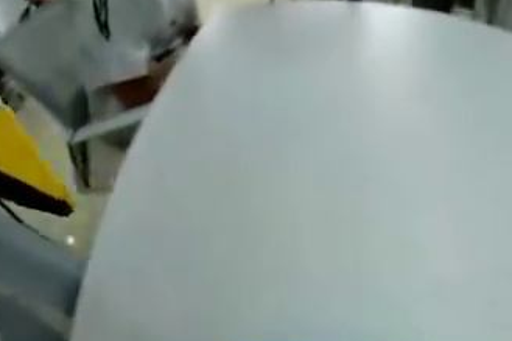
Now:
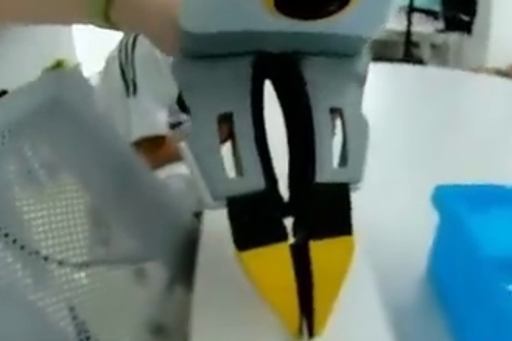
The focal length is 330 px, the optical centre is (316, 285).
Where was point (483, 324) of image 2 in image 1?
out of view
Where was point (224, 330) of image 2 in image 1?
out of view
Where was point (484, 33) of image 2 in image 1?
out of view
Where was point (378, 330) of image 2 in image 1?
out of view
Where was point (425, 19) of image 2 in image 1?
out of view
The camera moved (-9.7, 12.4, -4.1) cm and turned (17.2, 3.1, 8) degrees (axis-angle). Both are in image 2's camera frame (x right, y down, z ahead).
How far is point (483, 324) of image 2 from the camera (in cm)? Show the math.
In image 1: out of view, so can't triangulate
Depth by eye ≈ 12.5 cm
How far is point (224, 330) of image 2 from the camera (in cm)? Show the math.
In image 1: out of view, so can't triangulate
Depth by eye ≈ 16.6 cm
